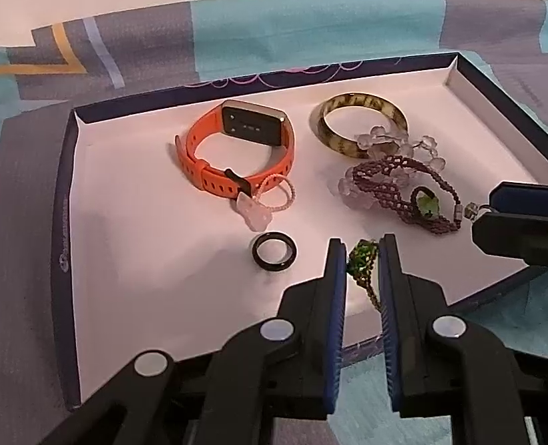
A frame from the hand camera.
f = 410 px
Can you tell how far point (162,72) is from the camera?
[A] 0.328 m [B] 0.076 m [C] 0.158 m [D] 0.681 m

[A] 0.328 m

Camera distance of point (545,113)?
[A] 0.069 m [B] 0.111 m [C] 0.284 m [D] 0.177 m

[C] 0.284 m

For point (44,298) and point (111,25), whose distance to the camera is larger?
[A] point (44,298) [B] point (111,25)

[B] point (111,25)

Along the viewing direction, how far away is point (497,172)?
[A] 1.743 m [B] 0.906 m [C] 0.245 m [D] 0.471 m

[C] 0.245 m

depth from camera for point (35,320)
[A] 0.092 m [B] 0.355 m [C] 0.181 m

[C] 0.181 m

please estimate depth for point (52,93)
[A] 0.312 m [B] 0.683 m [C] 0.142 m [D] 1.496 m

[A] 0.312 m

How much distance lies between point (497,172) and point (44,298), point to point?
[A] 0.286 m [B] 0.607 m

[A] 0.286 m

